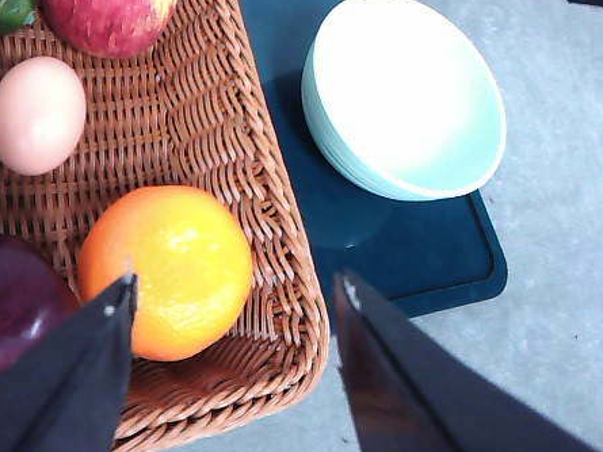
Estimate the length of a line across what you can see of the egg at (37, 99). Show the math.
True size ≈ 5.6 cm
Edge pixels: (37, 57), (37, 173)
Size in the image = 173 − 57 = 116 px
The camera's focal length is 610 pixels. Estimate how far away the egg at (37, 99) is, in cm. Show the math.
Distance from the camera = focal length × true size ÷ size in the image = 610 × 5.6 ÷ 116 = 29.4 cm
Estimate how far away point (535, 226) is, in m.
0.461
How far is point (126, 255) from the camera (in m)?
0.259
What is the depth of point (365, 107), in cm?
42.9
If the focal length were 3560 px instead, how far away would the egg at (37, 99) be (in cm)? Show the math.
Distance from the camera = focal length × true size ÷ size in the image = 3560 × 5.6 ÷ 116 = 171.9 cm
